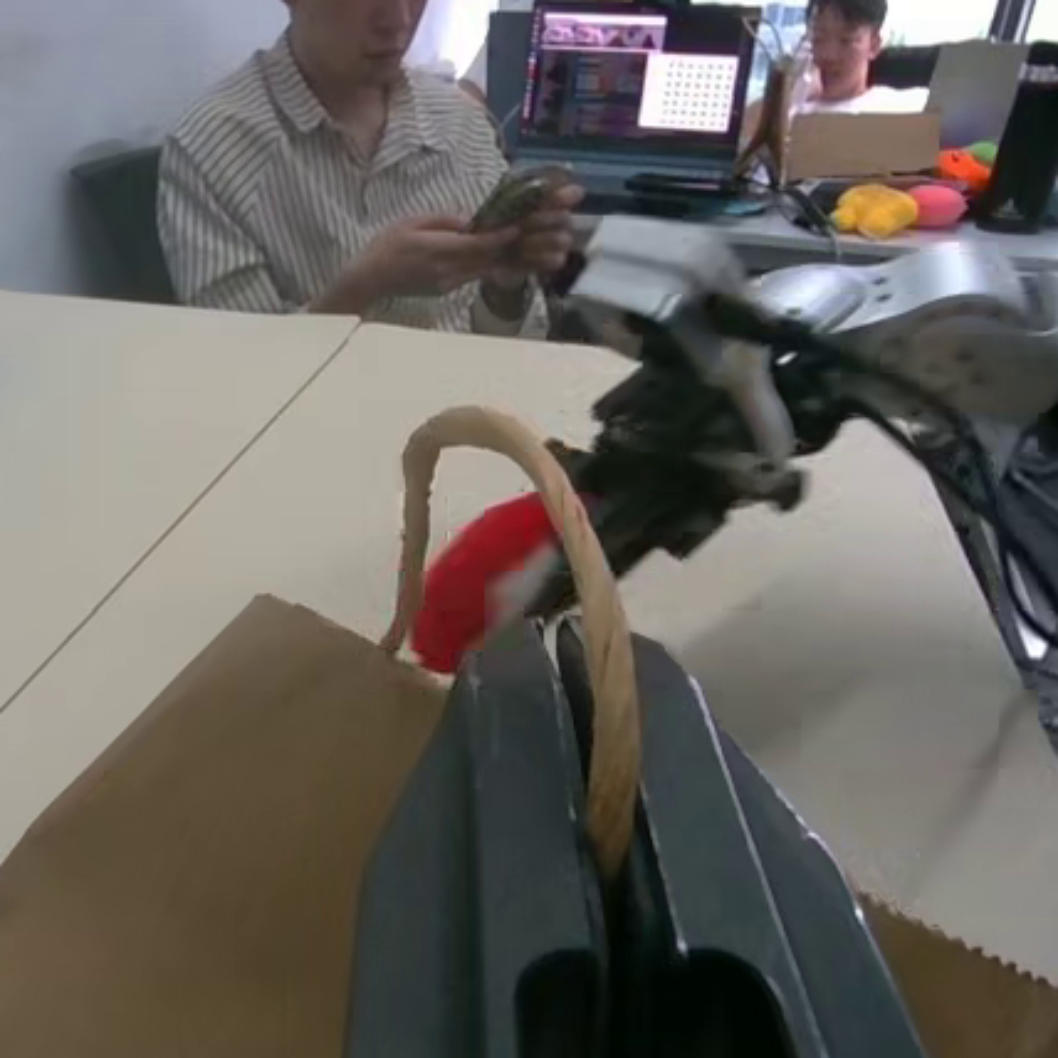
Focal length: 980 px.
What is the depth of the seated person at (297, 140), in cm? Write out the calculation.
Real span ≈ 34.7 cm
Edges: (172, 129), (506, 161)
Apparent span = √((506 − 172)² + (161 − 129)²) = 336 px
Distance from the camera = focal length × real span ÷ apparent span = 980 × 34.7 ÷ 336 = 101.2 cm
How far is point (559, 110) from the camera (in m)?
1.230
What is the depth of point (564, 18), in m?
1.185
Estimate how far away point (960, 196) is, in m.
1.095
